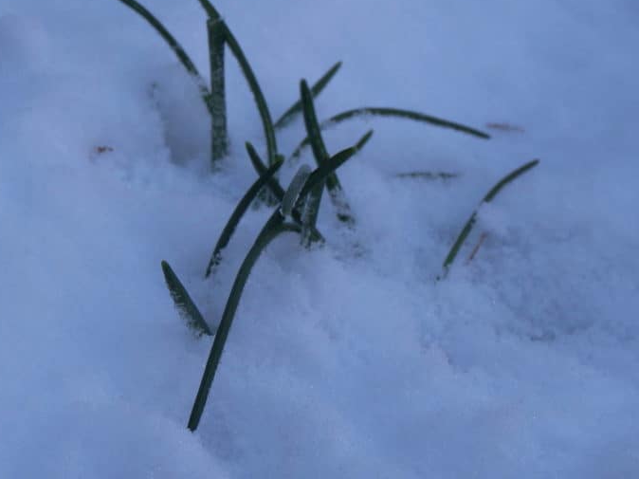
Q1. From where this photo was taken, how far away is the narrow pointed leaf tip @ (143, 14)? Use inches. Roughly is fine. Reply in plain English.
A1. That's 16 inches.

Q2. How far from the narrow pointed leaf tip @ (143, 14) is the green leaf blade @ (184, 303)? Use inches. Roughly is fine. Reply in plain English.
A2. Best guess: 5 inches.

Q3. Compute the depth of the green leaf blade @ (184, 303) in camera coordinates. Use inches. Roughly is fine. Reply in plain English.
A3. It's 13 inches away.

